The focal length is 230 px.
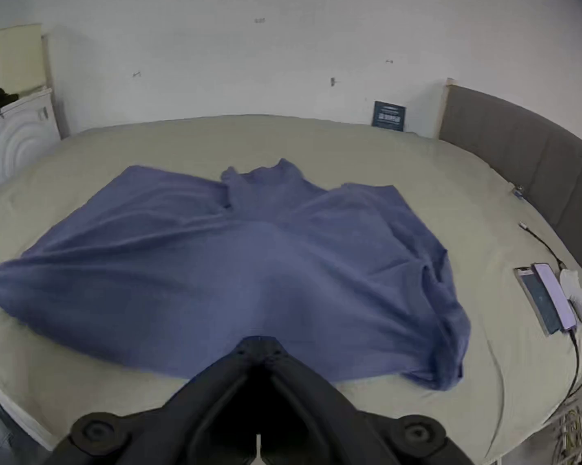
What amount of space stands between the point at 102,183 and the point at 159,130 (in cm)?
47.2

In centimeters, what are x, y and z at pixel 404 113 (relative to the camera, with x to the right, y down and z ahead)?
(59.8, -60.5, 101.1)

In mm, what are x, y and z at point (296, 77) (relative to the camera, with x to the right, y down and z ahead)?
(46, -711, 920)

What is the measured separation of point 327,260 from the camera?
0.241m

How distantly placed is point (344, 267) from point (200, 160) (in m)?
0.402

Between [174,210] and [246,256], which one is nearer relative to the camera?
[246,256]

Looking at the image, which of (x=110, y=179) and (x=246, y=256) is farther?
(x=110, y=179)

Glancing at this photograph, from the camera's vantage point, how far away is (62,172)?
43.5 centimetres

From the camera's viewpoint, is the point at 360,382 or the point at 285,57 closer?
the point at 360,382

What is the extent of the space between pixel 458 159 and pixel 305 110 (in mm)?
707

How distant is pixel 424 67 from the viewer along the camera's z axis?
848mm

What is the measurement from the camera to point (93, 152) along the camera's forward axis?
554 mm

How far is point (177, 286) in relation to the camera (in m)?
0.201

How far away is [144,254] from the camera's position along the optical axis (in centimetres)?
22.3

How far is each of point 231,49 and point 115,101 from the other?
0.704 metres

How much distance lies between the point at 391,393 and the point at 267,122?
904 millimetres

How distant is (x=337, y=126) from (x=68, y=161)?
1.028 metres

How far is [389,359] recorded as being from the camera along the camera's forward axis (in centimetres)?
18.2

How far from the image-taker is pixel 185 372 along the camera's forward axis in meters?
0.151

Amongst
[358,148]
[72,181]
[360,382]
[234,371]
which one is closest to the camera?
[234,371]

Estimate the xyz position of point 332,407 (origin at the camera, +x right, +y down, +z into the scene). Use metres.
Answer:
(0.014, 0.053, 0.057)

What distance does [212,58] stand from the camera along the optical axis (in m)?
0.831

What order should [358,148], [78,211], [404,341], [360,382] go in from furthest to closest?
[358,148], [78,211], [404,341], [360,382]
